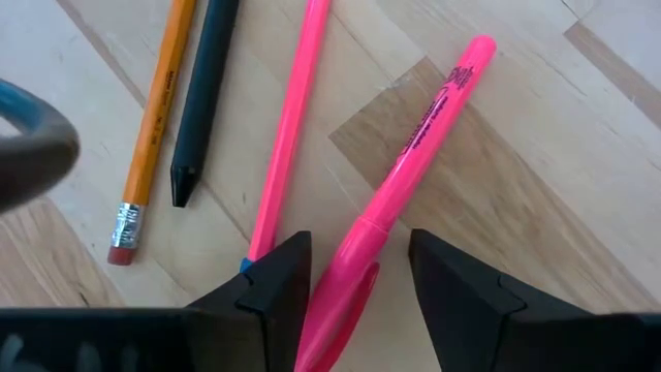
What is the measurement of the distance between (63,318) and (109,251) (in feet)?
0.259

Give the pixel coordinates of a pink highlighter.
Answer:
(418, 165)

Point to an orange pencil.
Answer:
[155, 115]

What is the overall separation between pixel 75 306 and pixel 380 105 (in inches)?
4.53

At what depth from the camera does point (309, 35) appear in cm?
10.9

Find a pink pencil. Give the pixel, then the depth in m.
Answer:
(287, 123), 0.107 m

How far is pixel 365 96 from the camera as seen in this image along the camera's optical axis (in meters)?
0.110

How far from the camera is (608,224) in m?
0.108

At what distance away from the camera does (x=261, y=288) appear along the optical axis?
0.220 ft

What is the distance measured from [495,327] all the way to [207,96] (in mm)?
99

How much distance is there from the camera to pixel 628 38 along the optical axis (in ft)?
0.373

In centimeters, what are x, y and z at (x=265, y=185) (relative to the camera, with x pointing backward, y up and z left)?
(-10.5, 0.1, 2.1)

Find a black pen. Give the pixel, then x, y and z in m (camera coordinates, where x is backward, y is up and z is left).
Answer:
(201, 93), at (-0.105, 0.030, 0.041)

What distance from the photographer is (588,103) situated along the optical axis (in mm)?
111

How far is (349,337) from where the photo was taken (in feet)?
0.337

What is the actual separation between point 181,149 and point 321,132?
0.145 ft

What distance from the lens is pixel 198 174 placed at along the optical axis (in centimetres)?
10.6

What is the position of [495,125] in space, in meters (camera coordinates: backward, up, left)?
(-0.110, 0.021, -0.054)

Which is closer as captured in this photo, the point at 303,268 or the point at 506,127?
the point at 303,268
